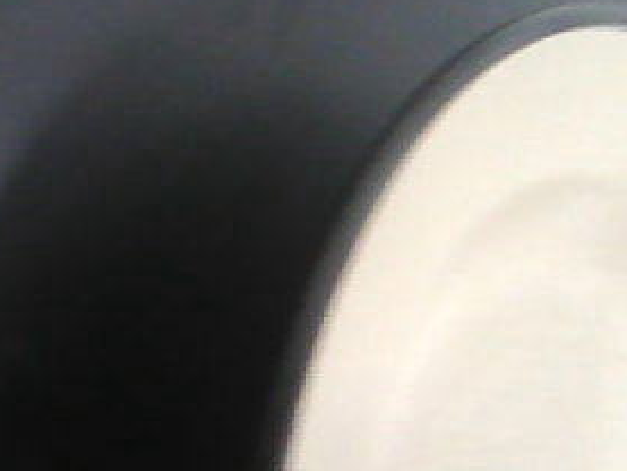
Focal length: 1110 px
The camera is separated from the point at (x=213, y=324) by 8.2 in.
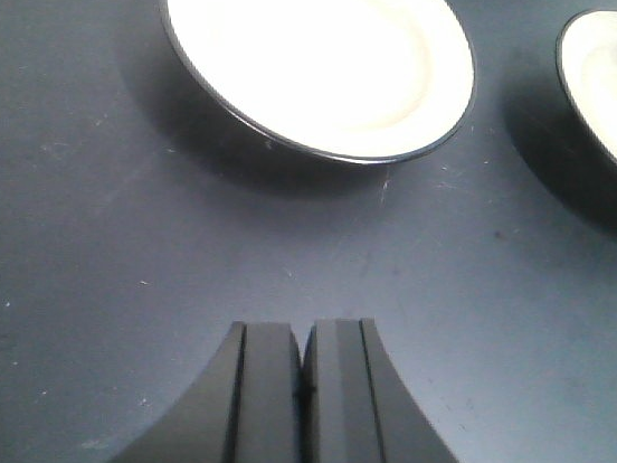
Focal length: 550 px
The camera is separated from the point at (x=1, y=396) by 10.4 in.
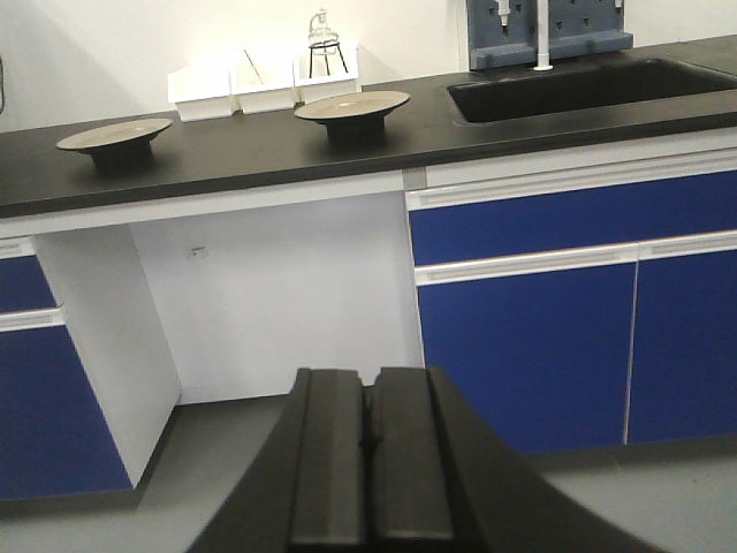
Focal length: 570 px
The camera is separated from the point at (x=309, y=303) by 57.7 in.
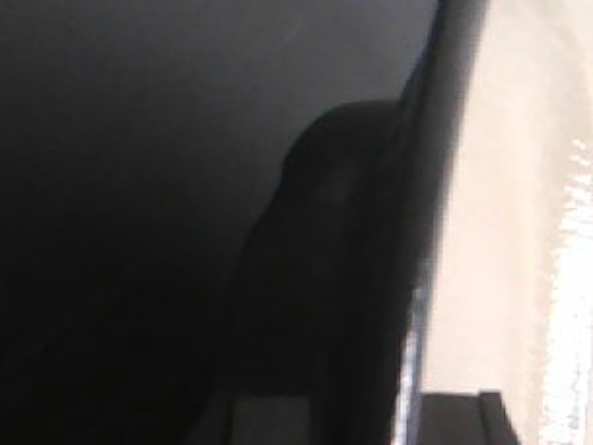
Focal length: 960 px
The camera is separated from the point at (x=461, y=368) by 7.6 in.
